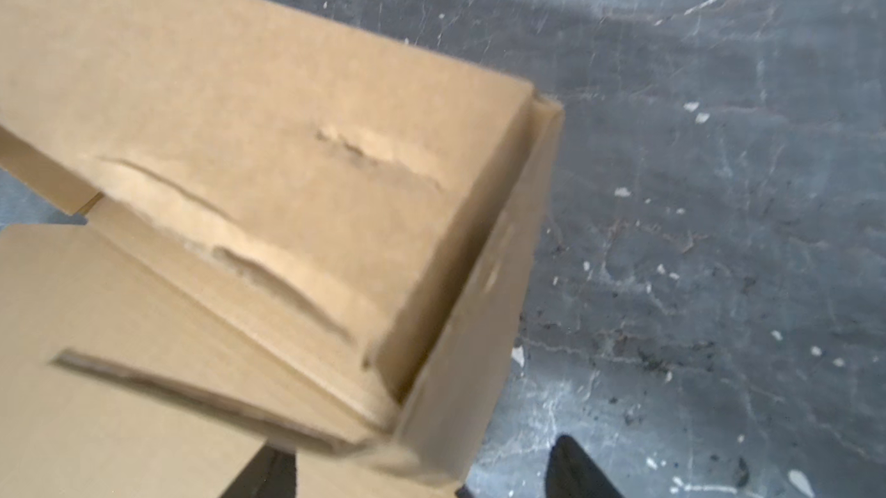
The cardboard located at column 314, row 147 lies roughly 0.066m from the fingertips.
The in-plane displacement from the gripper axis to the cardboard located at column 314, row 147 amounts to 0.018m to the left and 0.062m up.
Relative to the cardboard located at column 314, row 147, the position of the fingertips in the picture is lower.
